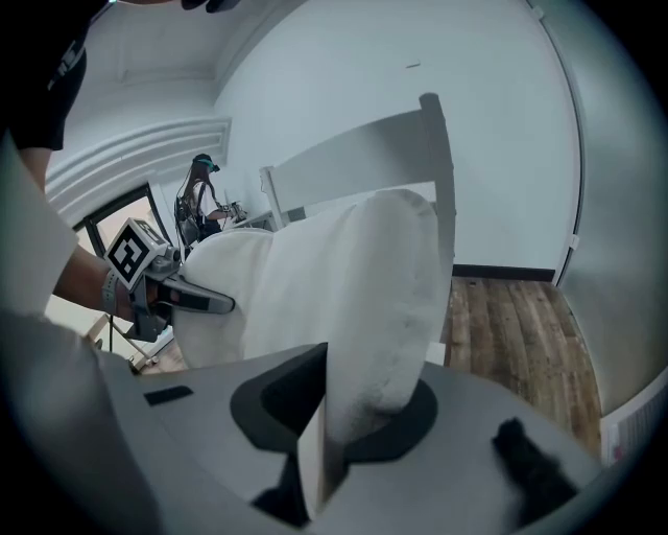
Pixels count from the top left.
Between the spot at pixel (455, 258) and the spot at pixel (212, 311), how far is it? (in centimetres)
135.4 cm or so.
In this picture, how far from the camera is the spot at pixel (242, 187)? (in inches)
74.8 in or so.
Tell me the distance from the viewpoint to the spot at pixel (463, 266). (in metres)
It's roughly 0.982 m from the lens.
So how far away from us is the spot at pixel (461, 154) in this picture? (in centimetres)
Its depth is about 64.9 cm.
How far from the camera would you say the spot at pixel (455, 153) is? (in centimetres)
It's about 66.8 cm away.
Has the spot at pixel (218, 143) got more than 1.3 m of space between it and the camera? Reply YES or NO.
YES
